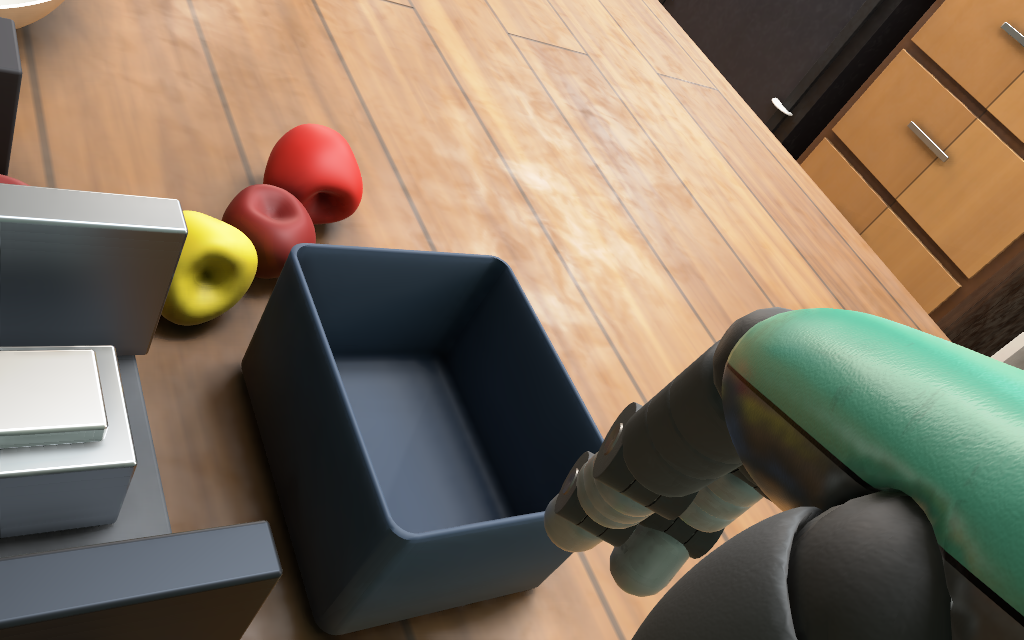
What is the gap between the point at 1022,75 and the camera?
2221 millimetres

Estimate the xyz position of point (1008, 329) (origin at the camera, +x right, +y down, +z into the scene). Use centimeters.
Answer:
(161.1, 3.1, 274.7)

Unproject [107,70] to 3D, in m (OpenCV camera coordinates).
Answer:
(-0.270, -0.166, 0.564)

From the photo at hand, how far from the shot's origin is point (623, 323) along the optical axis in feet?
2.158

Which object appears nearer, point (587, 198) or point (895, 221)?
point (587, 198)

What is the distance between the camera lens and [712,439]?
0.554 feet

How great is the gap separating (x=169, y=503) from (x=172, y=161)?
246 millimetres

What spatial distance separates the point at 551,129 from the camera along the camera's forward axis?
826 mm

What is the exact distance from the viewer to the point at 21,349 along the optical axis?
31.1 cm

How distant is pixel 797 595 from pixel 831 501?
0.018 m

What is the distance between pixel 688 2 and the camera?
3152mm

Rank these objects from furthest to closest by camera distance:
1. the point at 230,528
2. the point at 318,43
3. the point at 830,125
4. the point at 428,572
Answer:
the point at 830,125
the point at 318,43
the point at 428,572
the point at 230,528

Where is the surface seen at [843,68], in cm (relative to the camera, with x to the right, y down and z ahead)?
(104.2, -79.1, 266.1)

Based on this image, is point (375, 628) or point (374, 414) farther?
point (374, 414)

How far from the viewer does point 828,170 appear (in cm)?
266.5

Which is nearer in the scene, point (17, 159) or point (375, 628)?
point (375, 628)

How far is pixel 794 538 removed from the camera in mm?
101

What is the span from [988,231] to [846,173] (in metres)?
0.468

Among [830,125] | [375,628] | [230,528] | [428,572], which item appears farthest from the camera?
[830,125]

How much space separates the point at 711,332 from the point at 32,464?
542mm

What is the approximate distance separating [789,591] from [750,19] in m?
3.135

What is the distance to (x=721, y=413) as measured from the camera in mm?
163

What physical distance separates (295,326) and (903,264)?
2428 millimetres
